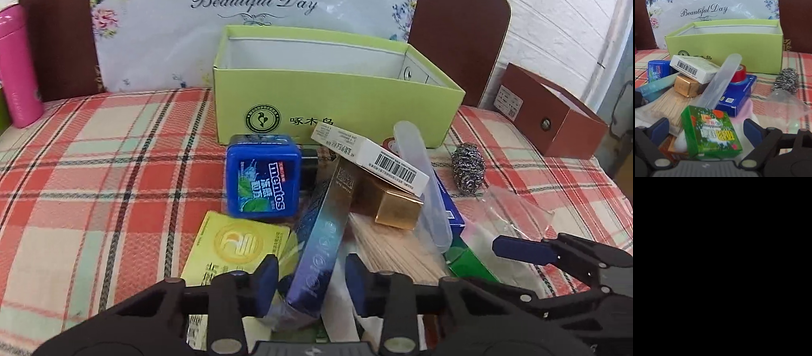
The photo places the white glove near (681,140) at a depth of 14.9 centimetres.
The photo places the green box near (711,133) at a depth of 15.0 centimetres.
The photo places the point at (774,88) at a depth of 24.2 centimetres.
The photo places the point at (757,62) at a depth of 30.3 centimetres.
